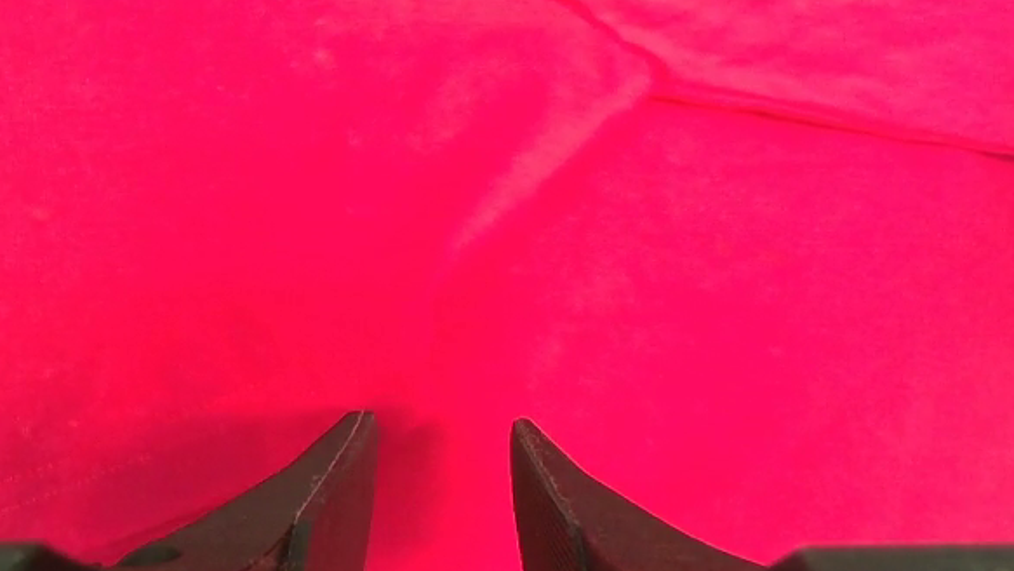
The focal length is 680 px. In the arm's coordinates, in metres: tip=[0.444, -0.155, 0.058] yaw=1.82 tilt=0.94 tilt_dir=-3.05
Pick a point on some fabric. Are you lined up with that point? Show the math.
Fabric: at (663, 195)
Spot straight below the gripper: (413, 422)
Error right in the image ≈ 0.071 m
Error up in the image ≈ 0.063 m
Image right, in the arm's axes = (cos(yaw), sin(yaw)) = (cos(1.82), sin(1.82)) = (-0.247, 0.969)
Image up, in the arm's axes = (-sin(yaw), cos(yaw)) = (-0.969, -0.247)
Move = error right × image right + error up × image up = 0.071 × (-0.247, 0.969) + 0.063 × (-0.969, -0.247) = (-0.079, 0.053) m
Target = tip + move = (0.444, -0.155) + (-0.079, 0.053) = (0.365, -0.102) m
Distance to move = √((-0.079)² + 0.053²) = 0.095 m
Lined up (within 0.02 m)? 0.095 ≥ 0.02, so no
